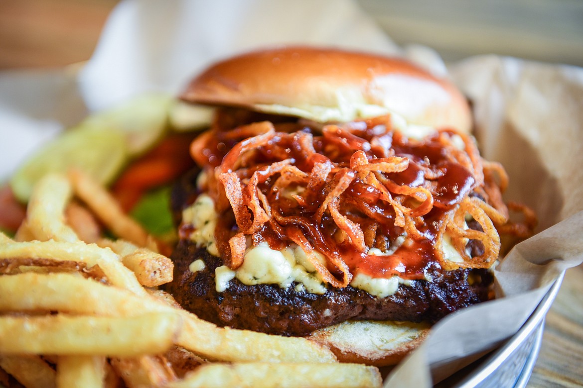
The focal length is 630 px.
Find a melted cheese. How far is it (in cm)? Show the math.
Pixel: (285, 258)
Edges: (192, 238), (458, 261)
Span in pixels = √((458 - 192)² + (261 - 238)²) = 267 px
Real span ≈ 9.2 cm
Depth = focal length · real span / span in pixels = 630 · 9.2 / 267 = 21.7 cm
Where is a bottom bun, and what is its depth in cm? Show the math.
Pixel: (372, 340)
Edges: (309, 339), (424, 338)
Span in pixels = √((424 - 309)² + (339 - 338)²) = 115 px
Real span ≈ 4.1 cm
Depth = focal length · real span / span in pixels = 630 · 4.1 / 115 = 22.5 cm
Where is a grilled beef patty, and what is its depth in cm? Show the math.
Pixel: (305, 304)
Edges: (167, 285), (487, 299)
Span in pixels = √((487 - 167)² + (299 - 285)²) = 320 px
Real span ≈ 11.1 cm
Depth = focal length · real span / span in pixels = 630 · 11.1 / 320 = 21.9 cm
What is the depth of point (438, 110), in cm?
29.1
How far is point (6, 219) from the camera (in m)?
0.32
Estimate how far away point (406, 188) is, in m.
0.22
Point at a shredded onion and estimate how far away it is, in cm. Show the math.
Pixel: (352, 193)
Edges: (196, 160), (534, 216)
Span in pixels = √((534 - 196)² + (216 - 160)²) = 343 px
Real span ≈ 12.3 cm
Depth = focal length · real span / span in pixels = 630 · 12.3 / 343 = 22.6 cm
